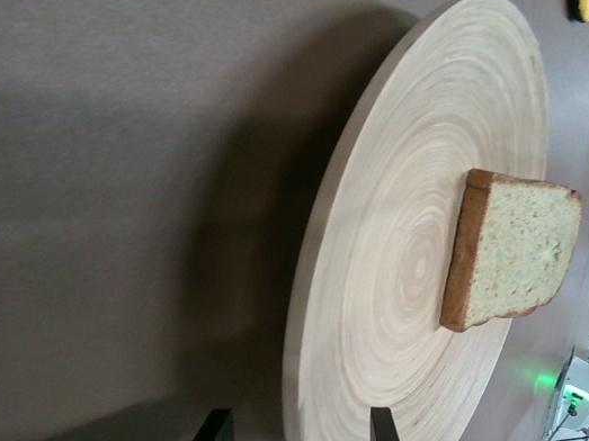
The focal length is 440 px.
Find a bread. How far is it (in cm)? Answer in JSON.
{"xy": [518, 226], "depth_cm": 32.2}
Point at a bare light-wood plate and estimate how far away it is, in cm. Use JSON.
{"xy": [453, 104], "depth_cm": 24.1}
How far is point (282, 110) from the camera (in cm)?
17.6
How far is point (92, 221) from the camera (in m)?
0.129
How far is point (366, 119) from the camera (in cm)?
14.6
